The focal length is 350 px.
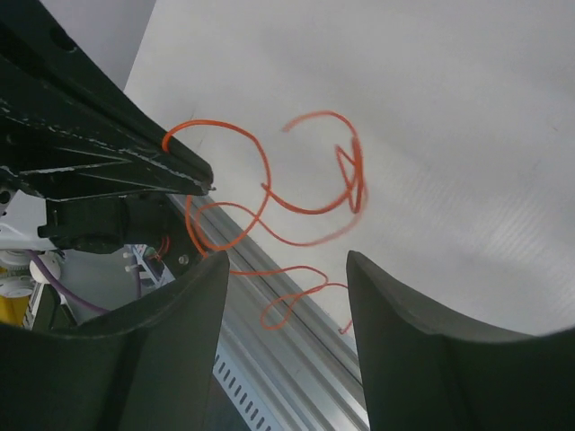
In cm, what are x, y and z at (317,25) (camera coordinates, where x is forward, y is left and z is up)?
(36.2, -2.9, 19.9)

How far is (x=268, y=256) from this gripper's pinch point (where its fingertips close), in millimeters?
237

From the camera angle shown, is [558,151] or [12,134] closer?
[12,134]

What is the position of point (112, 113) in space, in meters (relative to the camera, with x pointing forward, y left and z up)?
(0.134, 0.068, 0.040)

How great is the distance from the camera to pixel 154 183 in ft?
0.540

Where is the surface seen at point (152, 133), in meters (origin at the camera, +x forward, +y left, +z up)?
(0.145, 0.057, 0.035)

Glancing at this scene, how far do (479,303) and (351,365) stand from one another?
0.411ft

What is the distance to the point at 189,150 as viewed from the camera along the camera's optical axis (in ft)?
0.513

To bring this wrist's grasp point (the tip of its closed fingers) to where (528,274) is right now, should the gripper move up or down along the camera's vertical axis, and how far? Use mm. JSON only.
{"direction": "down", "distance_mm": 22}

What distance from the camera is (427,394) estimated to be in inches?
2.49

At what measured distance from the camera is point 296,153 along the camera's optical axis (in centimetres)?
36.8

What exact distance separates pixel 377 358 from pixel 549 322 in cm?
20.7

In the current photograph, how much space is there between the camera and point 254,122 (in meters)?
0.405

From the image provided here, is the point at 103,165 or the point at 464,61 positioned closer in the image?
the point at 103,165

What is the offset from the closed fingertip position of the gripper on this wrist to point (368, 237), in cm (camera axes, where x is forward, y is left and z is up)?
(16.7, -7.2, 0.0)

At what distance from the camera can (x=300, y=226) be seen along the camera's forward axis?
14.18 inches

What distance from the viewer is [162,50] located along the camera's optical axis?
52.8 centimetres

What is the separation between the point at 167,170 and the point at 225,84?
0.319 meters

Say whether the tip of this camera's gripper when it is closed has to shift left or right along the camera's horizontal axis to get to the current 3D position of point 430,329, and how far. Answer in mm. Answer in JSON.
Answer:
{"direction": "right", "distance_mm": 29}

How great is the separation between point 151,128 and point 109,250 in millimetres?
320

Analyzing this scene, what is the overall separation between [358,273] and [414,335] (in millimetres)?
54

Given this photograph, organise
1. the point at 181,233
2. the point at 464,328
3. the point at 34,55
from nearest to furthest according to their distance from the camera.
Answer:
the point at 464,328 → the point at 34,55 → the point at 181,233

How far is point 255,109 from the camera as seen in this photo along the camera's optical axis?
40.6 centimetres

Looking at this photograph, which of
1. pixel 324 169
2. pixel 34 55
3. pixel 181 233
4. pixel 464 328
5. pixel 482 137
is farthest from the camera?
pixel 181 233

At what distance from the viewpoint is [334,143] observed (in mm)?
342

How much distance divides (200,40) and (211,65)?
4.8cm

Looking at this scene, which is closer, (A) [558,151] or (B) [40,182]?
(B) [40,182]
